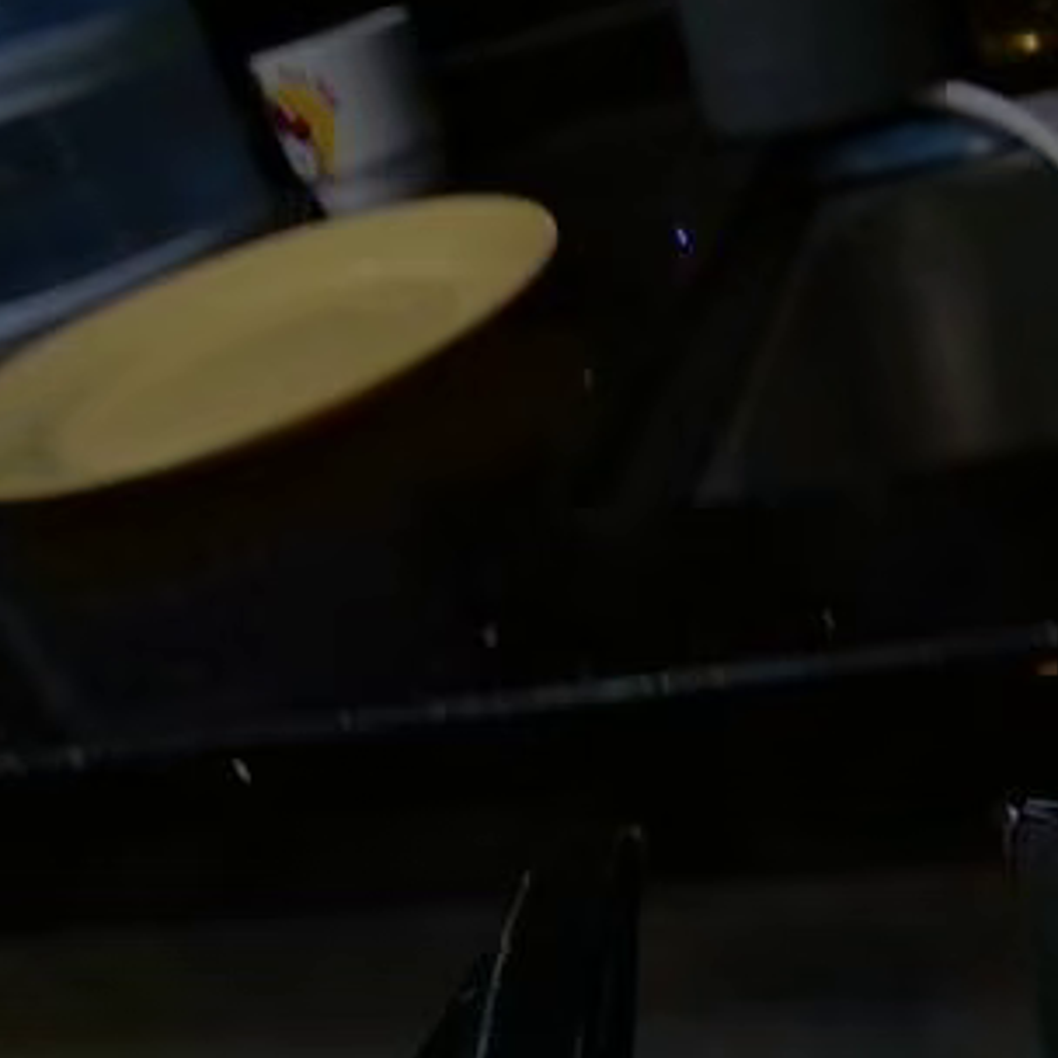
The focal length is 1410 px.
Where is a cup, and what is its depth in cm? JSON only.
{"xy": [349, 109], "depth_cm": 66.2}
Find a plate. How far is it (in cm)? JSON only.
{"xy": [92, 381], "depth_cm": 50.5}
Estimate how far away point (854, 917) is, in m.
0.277
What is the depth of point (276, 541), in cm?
34.5
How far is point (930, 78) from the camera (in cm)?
60.7
